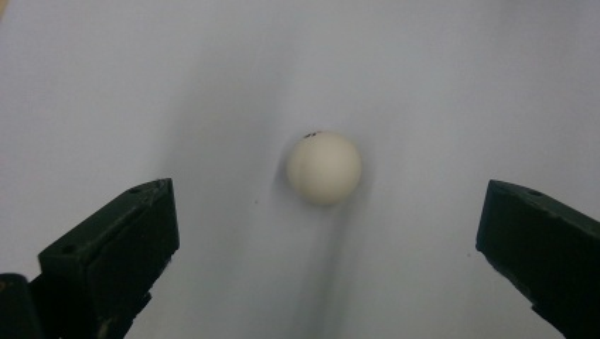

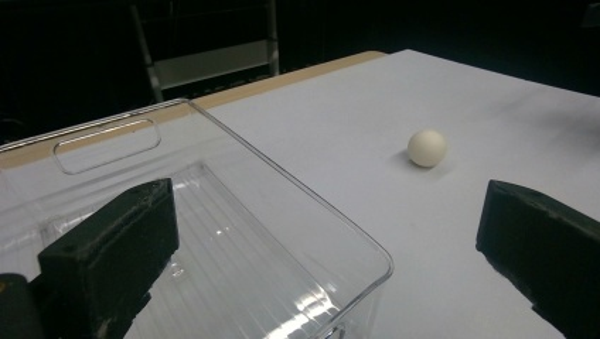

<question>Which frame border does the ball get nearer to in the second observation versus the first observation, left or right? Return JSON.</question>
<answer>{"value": "right"}</answer>
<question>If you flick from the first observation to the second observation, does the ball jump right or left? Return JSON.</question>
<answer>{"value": "right"}</answer>
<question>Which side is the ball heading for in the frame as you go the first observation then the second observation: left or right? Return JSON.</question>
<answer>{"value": "right"}</answer>
